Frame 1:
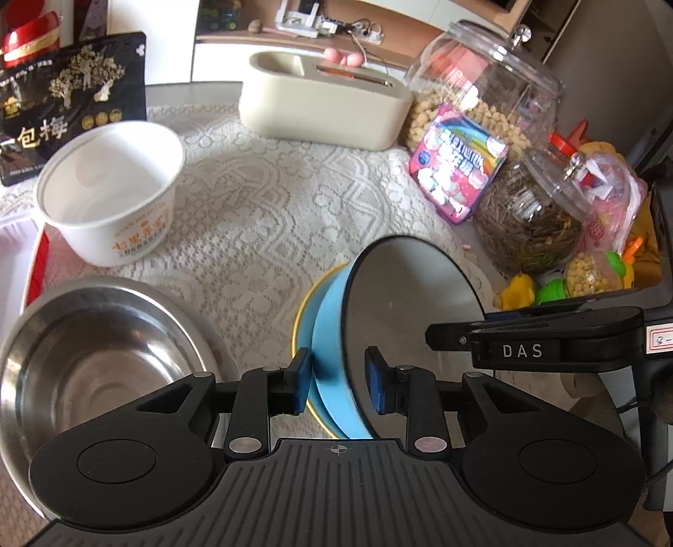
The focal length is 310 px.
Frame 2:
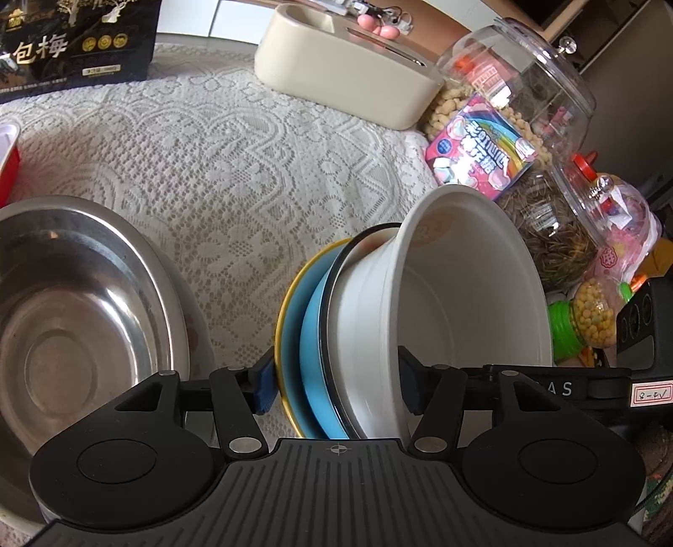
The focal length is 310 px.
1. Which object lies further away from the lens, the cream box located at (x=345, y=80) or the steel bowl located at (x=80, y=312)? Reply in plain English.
I think the cream box.
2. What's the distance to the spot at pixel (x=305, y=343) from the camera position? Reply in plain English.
Roughly 12.2 centimetres.
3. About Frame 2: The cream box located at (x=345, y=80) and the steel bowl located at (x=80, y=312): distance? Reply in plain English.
My estimate is 36.6 centimetres.
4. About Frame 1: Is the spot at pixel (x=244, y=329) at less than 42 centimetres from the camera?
Yes
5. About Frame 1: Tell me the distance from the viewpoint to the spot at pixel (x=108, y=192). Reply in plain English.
Close to 27.9 centimetres.
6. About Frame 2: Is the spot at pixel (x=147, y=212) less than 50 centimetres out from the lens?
Yes
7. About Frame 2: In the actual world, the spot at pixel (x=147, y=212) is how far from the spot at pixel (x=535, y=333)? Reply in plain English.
About 28.2 centimetres, straight-line.
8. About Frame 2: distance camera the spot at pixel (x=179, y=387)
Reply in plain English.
That's 8.3 centimetres.
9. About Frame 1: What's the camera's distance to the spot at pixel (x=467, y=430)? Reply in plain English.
Approximately 7.8 centimetres.
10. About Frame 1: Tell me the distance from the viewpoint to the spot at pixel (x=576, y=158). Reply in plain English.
The spot at pixel (x=576, y=158) sits about 30.1 centimetres away.
